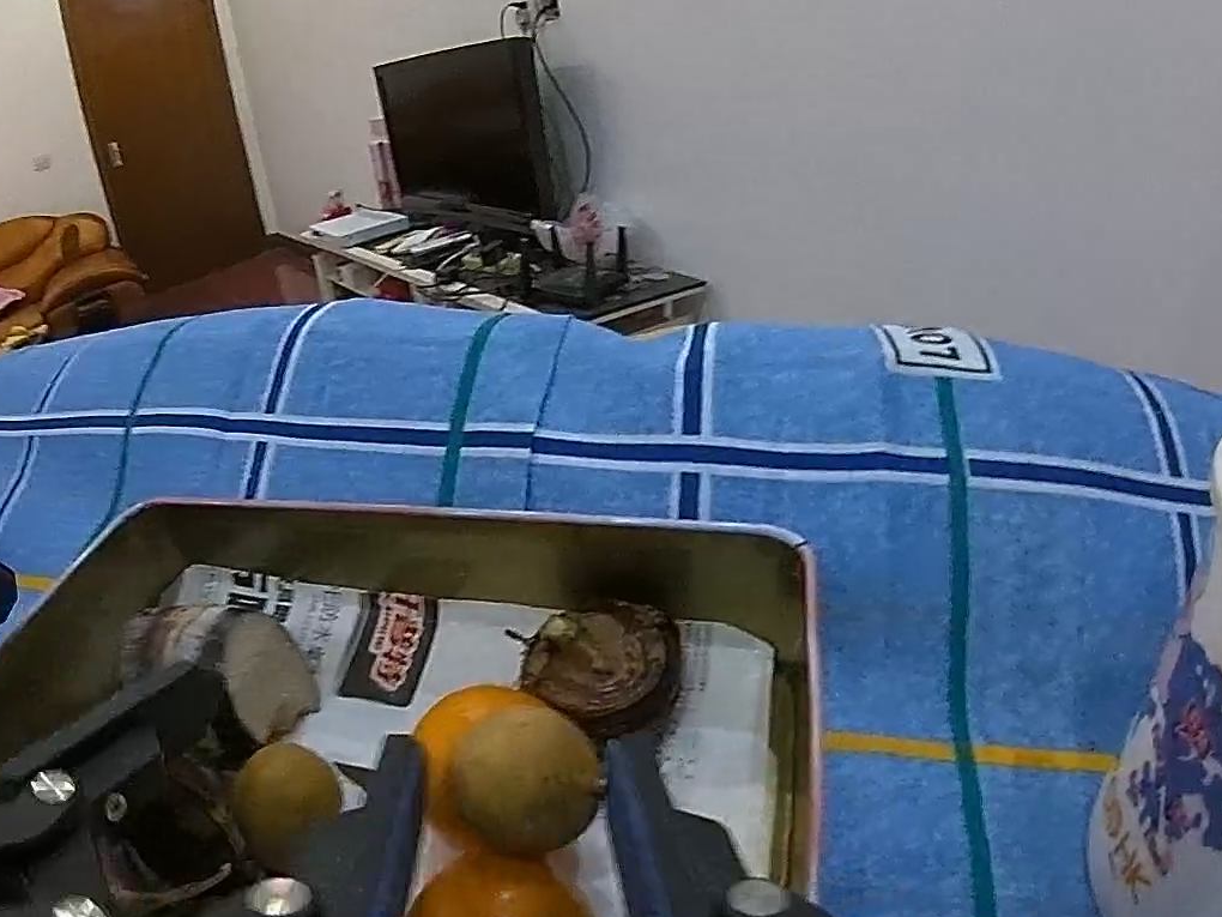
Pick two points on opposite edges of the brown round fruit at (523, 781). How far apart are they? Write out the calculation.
True size: about 2.4 cm
Endpoints: (472, 834), (577, 728)
Apparent size = sqrt((577 - 472)^2 + (834 - 728)^2) = 149 px
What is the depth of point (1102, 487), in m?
0.161
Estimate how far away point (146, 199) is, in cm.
354.4
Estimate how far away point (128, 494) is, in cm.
28.1
